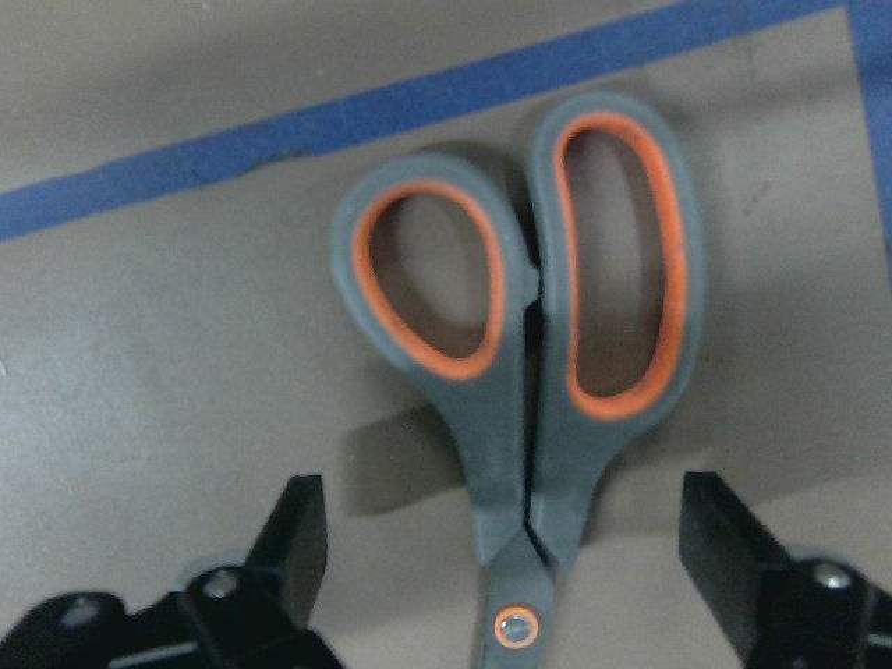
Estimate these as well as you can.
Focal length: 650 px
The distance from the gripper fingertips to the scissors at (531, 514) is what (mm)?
Looks like 10 mm.
